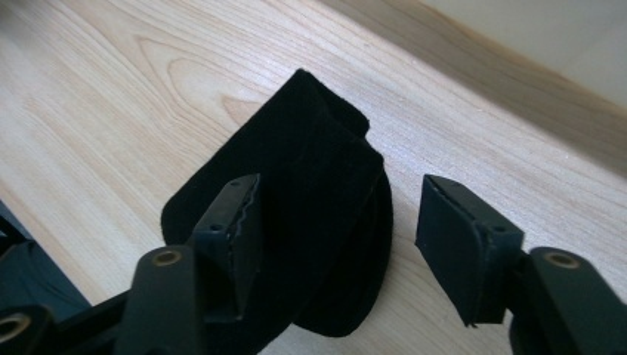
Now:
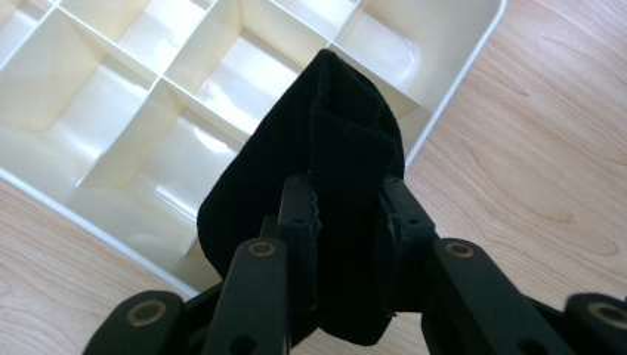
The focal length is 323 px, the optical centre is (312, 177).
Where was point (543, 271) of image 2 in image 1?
out of view
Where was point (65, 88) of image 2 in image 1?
out of view
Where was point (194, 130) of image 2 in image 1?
out of view
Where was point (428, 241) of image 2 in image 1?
on the gripper
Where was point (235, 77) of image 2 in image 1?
out of view
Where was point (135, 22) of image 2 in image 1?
out of view
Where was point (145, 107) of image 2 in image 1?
out of view
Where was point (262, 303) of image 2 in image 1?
on the gripper
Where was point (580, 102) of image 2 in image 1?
out of view
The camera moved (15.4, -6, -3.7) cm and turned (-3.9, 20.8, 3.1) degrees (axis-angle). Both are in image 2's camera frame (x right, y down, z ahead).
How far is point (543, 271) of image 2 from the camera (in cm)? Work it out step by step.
Same point in image 1: out of view, so can't triangulate
Estimated depth ~ 22.3 cm
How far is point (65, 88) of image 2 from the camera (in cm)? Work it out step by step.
Same point in image 1: out of view, so can't triangulate
Estimated depth ~ 18.1 cm
